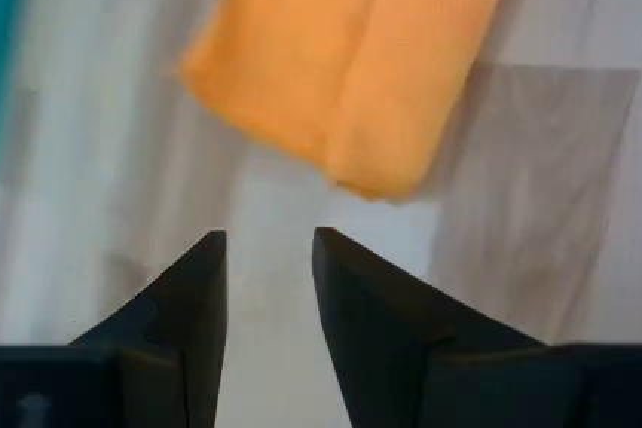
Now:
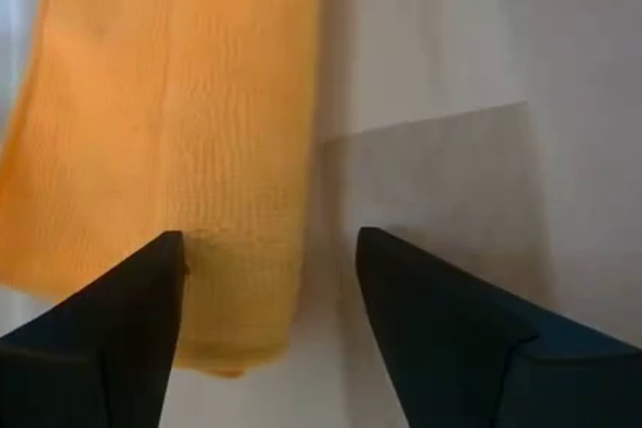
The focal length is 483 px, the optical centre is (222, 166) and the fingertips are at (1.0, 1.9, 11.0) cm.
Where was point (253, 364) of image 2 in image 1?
[383, 200]
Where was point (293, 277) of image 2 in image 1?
[433, 143]
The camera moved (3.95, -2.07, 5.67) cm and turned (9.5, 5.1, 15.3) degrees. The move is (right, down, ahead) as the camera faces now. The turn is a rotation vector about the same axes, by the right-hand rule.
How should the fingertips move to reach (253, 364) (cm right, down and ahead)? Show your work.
Same point in image 1: (383, 200)
Lens distortion: small
With the camera's turn undone = (383, 200) rotated by (-9.5, -5.1, -15.3) degrees = (353, 241)
Shift in y = 241 − 364 = -123 px
Pixels from centre = 241 − 166 = 75 px
Depth = (focal length × move down − pixels from centre × move ahead) / shift = (483 × (-2.07) − 75 × 5.67) / (-123) = (-999.81 − 425.25) / (-123) = -1425.06 / (-123) = 11.6 cm
Right of the camera = (x − centre x) × depth / focal length = (253 − 222) × 11.6 / 483 = 0.7 cm
Down from the camera = (y − centre y) × depth / focal length = (364 − 166) × 11.6 / 483 = 4.8 cm
Offset = (right, down, depth) − fingertips = (0.7, 4.8, 11.6) − (1.0, 1.9, 11.0) = (-0.3, 2.9, 0.6) cm
If I closed now, would that point be between the fingertips? no
